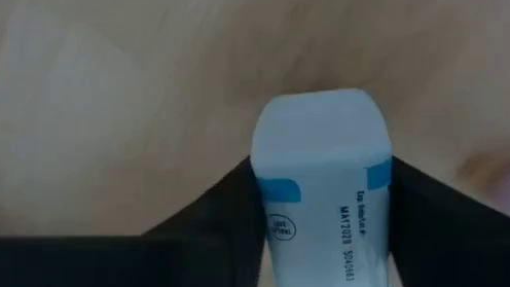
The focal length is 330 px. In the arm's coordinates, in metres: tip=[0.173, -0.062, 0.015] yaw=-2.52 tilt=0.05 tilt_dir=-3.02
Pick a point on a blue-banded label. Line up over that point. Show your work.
Blue-banded label: at (319, 178)
Spot straight below the gripper: (322, 168)
Offset right in the picture ≈ -0.005 m
Offset up in the picture ≈ 0.013 m (measured parallel to the ground, though from here the point appears below the landing spot)
Picture right, in the arm's axes = (cos(yaw), sin(yaw)) = (cos(-2.52), sin(-2.52)) = (-0.813, -0.582)
Picture up, in the arm's axes = (-sin(yaw), cos(yaw)) = (0.582, -0.813)
Move = offset right × picture right + offset up × picture up = -0.005 × (-0.813, -0.582) + 0.013 × (0.582, -0.813) = (0.012, -0.008) m
Goal = tip + move = (0.173, -0.062) + (0.012, -0.008) = (0.185, -0.070) m
Length of the move = √(0.012² + (-0.008)²) = 0.014 m
Lined up before moving (within 0.02 m)? 0.014 < 0.02, so yes
